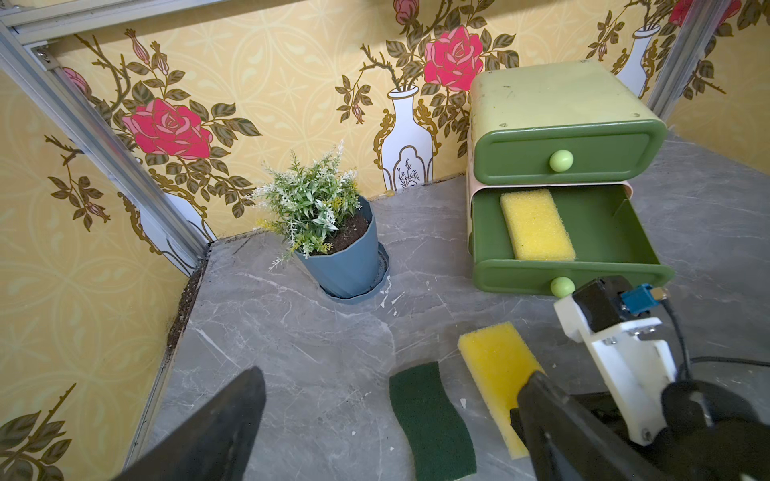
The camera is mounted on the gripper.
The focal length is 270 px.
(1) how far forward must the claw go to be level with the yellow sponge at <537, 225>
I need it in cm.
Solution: 23.5
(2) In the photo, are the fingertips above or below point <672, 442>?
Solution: above
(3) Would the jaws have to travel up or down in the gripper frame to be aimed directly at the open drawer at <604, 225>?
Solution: down
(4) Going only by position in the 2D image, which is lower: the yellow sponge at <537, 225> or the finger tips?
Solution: the finger tips
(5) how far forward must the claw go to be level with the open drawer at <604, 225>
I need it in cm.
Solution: 24.5
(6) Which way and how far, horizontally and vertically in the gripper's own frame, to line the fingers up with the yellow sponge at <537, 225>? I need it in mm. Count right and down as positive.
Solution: [+184, +53]
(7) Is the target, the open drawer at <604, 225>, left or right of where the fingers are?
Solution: right
